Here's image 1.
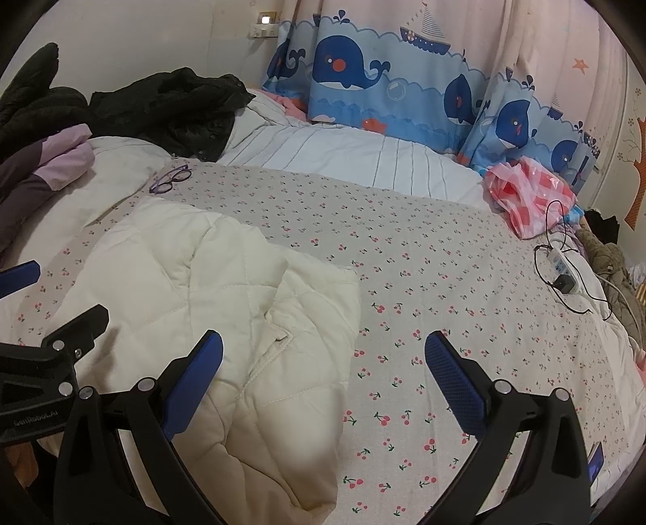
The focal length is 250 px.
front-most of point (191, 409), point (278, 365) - point (191, 409)
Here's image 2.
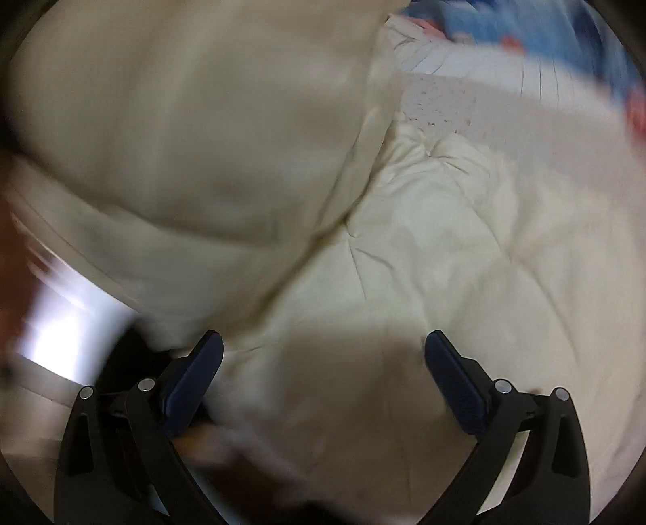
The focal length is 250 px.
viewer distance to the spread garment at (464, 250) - 19 cm
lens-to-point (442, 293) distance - 18 cm
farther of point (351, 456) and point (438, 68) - point (438, 68)
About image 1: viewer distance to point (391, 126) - 86 cm
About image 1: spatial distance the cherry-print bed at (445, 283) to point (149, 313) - 41 cm
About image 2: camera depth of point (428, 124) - 30 cm
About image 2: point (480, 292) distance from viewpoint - 17 cm
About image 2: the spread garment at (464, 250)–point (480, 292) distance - 4 cm
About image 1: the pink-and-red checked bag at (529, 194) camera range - 57 cm
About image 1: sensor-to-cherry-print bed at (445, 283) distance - 39 cm
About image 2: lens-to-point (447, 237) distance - 20 cm
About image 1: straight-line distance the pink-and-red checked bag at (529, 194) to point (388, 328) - 70 cm
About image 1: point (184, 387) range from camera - 7 cm
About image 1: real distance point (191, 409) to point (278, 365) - 11 cm
